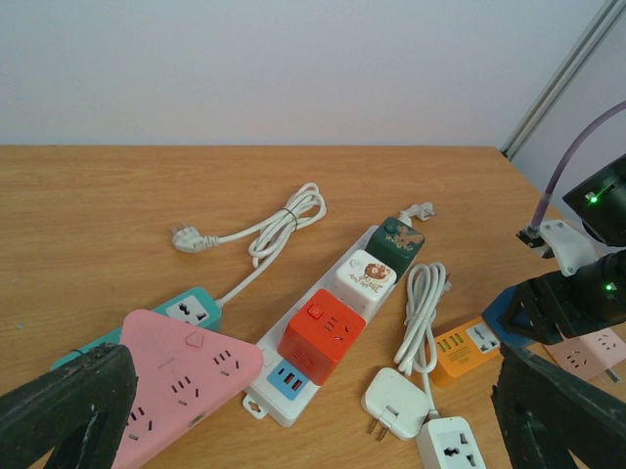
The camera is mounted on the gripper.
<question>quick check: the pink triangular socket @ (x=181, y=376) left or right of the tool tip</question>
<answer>left</answer>
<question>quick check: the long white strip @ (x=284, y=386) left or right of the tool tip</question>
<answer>left</answer>
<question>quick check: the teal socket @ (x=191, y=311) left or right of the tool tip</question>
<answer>left</answer>
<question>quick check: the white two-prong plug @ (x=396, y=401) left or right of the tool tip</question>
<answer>right</answer>
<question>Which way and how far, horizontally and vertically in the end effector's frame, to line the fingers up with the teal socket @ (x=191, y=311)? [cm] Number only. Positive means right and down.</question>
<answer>(-13.2, 18.2)</answer>
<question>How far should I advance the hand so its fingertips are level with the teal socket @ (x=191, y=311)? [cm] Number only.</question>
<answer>25.7</answer>
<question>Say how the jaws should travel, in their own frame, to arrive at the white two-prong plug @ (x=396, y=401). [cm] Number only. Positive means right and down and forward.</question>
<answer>(8.8, 26.8, 21.7)</answer>
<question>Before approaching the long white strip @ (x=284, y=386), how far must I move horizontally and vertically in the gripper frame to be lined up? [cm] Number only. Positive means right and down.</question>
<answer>(-2.9, 22.9)</answer>
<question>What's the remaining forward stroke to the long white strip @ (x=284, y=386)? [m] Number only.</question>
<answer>0.200</answer>
